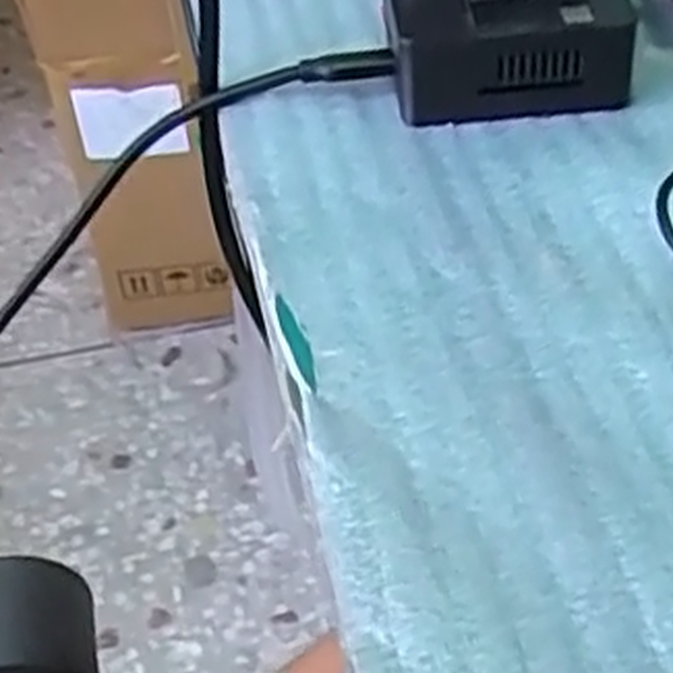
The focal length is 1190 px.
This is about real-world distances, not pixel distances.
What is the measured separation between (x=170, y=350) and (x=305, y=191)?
1068mm

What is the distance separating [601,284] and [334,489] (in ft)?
0.337

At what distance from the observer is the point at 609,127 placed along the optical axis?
1.257 ft

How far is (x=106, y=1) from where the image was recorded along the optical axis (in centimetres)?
110.3

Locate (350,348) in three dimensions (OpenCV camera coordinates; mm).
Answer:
(4, 3, 323)

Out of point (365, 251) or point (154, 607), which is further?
point (154, 607)

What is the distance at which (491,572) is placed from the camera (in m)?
0.267

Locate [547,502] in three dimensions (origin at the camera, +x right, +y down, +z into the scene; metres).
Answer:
(0.050, 0.040, 0.280)

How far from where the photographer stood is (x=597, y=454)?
290mm

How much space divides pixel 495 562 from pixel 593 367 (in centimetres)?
6.7

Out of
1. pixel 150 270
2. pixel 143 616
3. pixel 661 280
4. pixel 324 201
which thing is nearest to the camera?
pixel 661 280

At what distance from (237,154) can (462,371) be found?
121mm

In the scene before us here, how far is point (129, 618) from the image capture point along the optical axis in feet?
3.783

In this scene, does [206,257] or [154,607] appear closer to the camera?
[154,607]

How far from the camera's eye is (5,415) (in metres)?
1.386

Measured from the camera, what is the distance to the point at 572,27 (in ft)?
1.227

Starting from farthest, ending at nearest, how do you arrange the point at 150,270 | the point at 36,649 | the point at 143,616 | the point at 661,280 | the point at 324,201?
the point at 150,270 > the point at 143,616 > the point at 36,649 > the point at 324,201 > the point at 661,280

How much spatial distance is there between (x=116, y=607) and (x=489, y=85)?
2.929 ft

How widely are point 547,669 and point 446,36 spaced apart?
0.208m

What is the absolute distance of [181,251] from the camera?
135.0 centimetres

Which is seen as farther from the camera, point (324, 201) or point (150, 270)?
point (150, 270)

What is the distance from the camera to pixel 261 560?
47.05 inches

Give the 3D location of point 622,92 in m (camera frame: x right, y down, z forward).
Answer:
(0.094, -0.081, 0.388)
